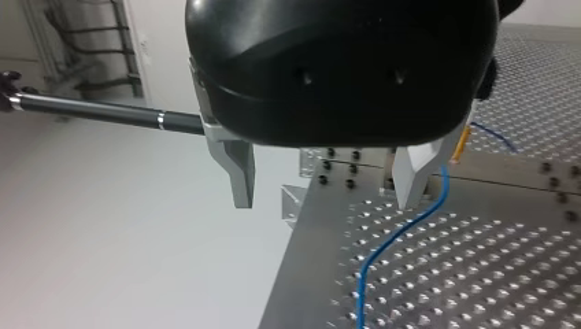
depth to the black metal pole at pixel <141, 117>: 64.1 centimetres
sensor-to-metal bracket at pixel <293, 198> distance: 45.1 centimetres
